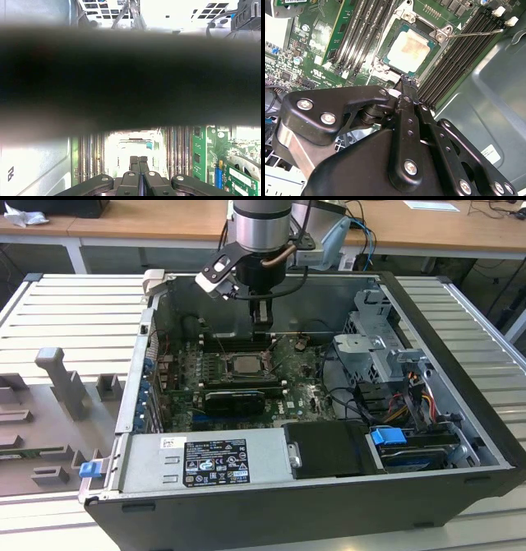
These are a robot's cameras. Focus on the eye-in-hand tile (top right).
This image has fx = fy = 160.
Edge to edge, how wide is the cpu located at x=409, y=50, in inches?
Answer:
1.7 inches, roughly.
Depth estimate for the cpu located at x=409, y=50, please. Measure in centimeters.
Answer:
Estimated at 19.8 centimeters.
